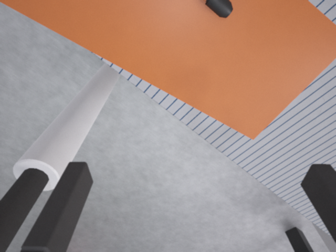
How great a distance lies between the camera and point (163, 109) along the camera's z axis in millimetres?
1085

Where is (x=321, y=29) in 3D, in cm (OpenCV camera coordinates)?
(21.5, -13.5, 29.0)

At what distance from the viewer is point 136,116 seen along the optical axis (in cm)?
111.0

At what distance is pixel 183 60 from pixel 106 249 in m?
2.046

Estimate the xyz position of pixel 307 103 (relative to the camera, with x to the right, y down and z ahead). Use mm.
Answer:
(238, -39, 352)

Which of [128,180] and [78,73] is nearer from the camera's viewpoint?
[78,73]

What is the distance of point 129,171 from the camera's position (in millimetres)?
1329

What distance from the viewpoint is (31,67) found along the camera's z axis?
0.964 m

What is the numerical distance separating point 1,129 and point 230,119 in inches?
51.25

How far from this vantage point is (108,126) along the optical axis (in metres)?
1.142

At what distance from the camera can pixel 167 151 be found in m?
1.240

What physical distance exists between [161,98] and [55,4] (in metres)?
0.194

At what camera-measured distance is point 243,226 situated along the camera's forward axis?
1661mm

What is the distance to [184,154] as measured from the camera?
4.115 ft

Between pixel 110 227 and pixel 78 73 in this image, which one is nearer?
pixel 78 73

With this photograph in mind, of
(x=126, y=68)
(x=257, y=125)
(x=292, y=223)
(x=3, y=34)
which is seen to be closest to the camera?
(x=126, y=68)

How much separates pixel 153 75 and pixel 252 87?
6.36 inches
